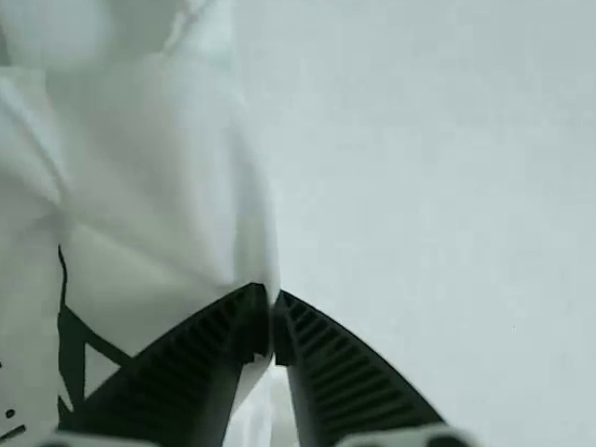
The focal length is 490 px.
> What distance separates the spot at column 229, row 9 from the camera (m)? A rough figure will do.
0.19 metres
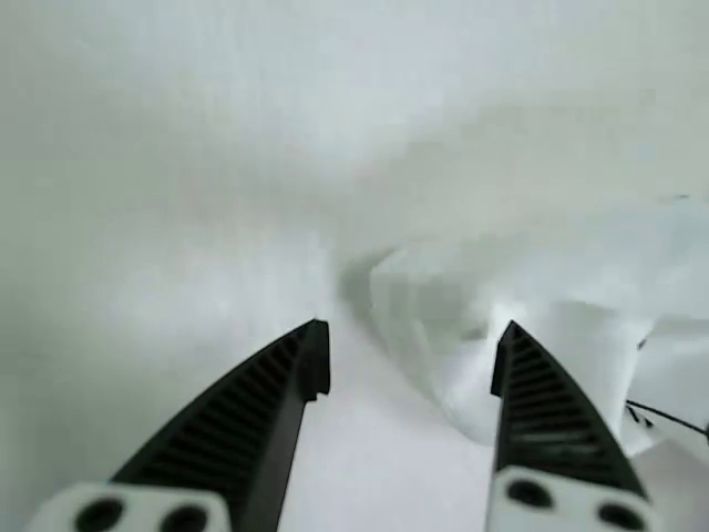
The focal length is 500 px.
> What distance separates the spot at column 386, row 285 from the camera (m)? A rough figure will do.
0.17 metres
